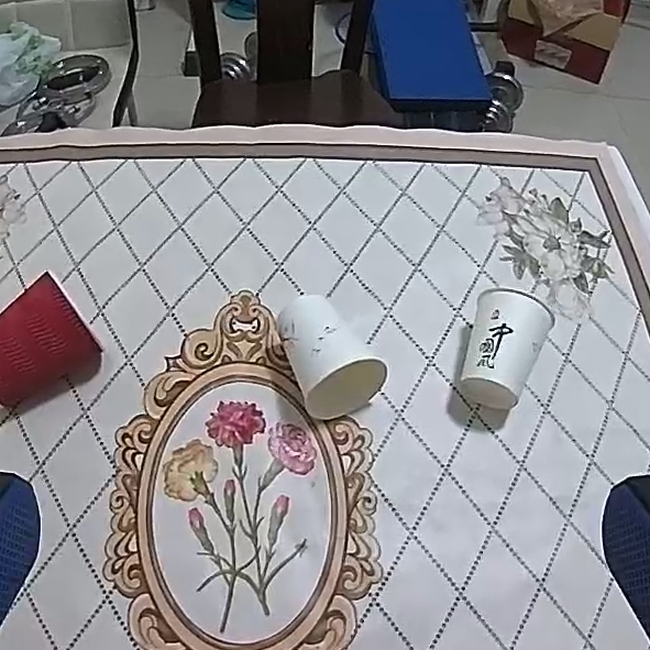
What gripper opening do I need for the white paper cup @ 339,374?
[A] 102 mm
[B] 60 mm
[B] 60 mm
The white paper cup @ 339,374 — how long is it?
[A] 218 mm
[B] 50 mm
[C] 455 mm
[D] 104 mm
[D] 104 mm
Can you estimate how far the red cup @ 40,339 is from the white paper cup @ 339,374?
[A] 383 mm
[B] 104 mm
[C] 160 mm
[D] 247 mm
[D] 247 mm
